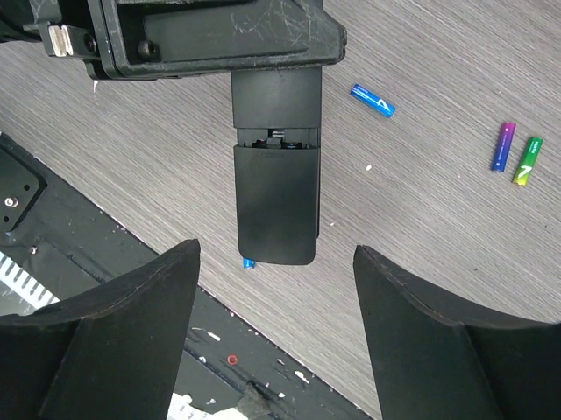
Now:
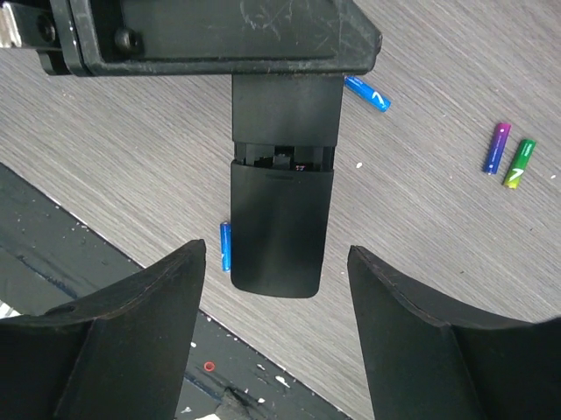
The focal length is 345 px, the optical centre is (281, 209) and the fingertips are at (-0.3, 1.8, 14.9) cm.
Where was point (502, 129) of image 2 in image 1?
[507, 129]
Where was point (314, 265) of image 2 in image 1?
[307, 234]
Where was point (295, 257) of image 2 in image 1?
[290, 228]
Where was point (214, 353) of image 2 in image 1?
[236, 347]
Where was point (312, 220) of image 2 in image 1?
[302, 194]
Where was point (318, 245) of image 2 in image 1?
[309, 218]
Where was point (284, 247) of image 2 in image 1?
[280, 219]
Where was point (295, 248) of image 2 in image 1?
[290, 220]
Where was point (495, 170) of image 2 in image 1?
[503, 168]
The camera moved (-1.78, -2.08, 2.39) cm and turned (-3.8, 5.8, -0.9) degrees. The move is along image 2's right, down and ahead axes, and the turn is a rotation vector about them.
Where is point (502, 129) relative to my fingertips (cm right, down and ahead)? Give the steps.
Same point in image 1: (507, 129)
Lens distortion: small
Without the rotation = (507, 129) rotated by (3.8, -5.8, 0.9) degrees = (465, 113)
Shift in x = 465 - 502 = -37 px
Pixels from centre = 465 - 281 = 184 px
Depth = (focal length * move right - pixels from centre * move ahead) / shift = (345 * (-1.78) - 184 * 2.39) / (-37) = (-614.1 - 439.76) / (-37) = -1053.86 / (-37) = 28.5 cm
Right of the camera ~ 18.6 cm
Down from the camera ~ -6.7 cm
From the fingertips = (right, down, depth) - fingertips = (18.6, -6.7, 28.5) - (-0.3, 1.8, 14.9) = (18.9, -8.5, 13.6) cm
Between the fingers? no
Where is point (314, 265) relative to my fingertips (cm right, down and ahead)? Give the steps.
Same point in image 1: (307, 234)
Lens distortion: small
Without the rotation = (307, 234) rotated by (3.8, -5.8, 0.9) degrees = (272, 211)
Shift in y = 211 - 265 = -54 px
Pixels from centre = 211 - 209 = 2 px
Depth = (focal length * move down - pixels from centre * move ahead) / shift = (345 * (-2.08) - 2 * 2.39) / (-54) = (-717.6 - 4.78) / (-54) = -722.38 / (-54) = 13.4 cm
Right of the camera = (x - centre x) * depth / focal length = (314 - 281) * 13.4 / 345 = 1.3 cm
Down from the camera = (y - centre y) * depth / focal length = (265 - 209) * 13.4 / 345 = 2.2 cm
From the fingertips = (right, down, depth) - fingertips = (1.3, 2.2, 13.4) - (-0.3, 1.8, 14.9) = (1.6, 0.4, -1.5) cm
Between the fingers? yes
